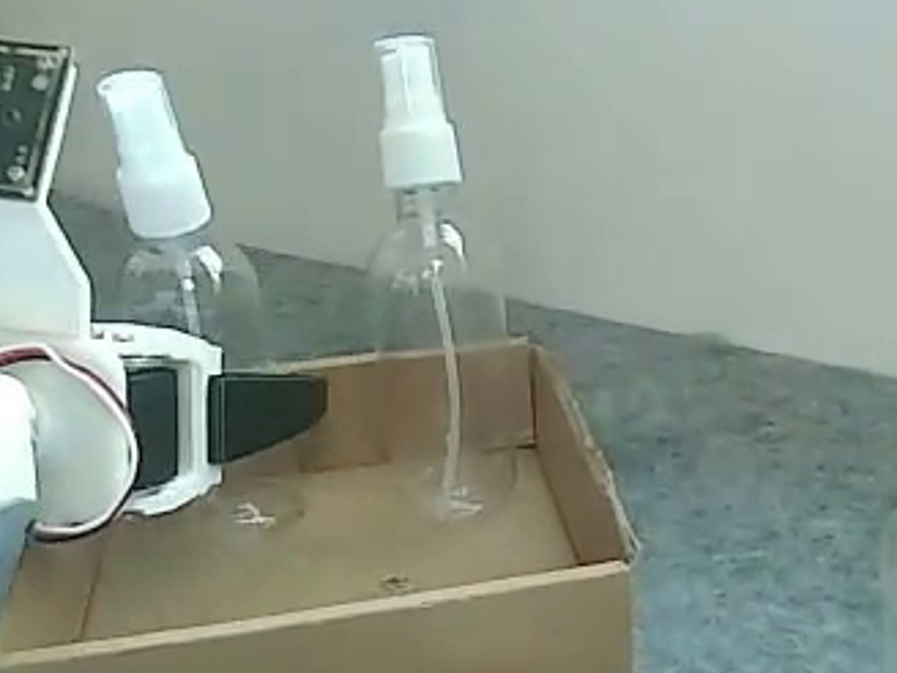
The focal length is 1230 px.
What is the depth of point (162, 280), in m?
0.353
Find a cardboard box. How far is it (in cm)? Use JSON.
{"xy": [192, 636], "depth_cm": 28.6}
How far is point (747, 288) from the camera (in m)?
0.500
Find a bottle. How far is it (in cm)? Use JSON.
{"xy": [441, 321], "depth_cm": 37.0}
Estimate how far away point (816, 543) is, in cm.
38.6
